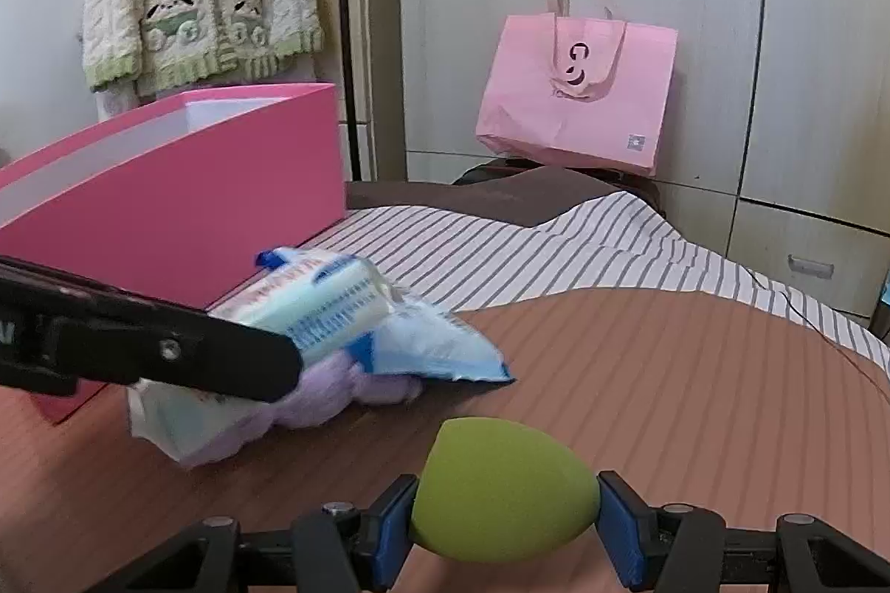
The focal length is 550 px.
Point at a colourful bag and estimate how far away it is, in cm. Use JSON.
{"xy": [578, 92], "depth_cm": 82.2}
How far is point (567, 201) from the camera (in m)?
0.511
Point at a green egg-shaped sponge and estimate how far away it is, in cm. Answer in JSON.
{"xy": [504, 492], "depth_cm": 12.3}
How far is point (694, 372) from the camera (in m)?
0.270
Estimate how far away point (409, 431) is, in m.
0.232
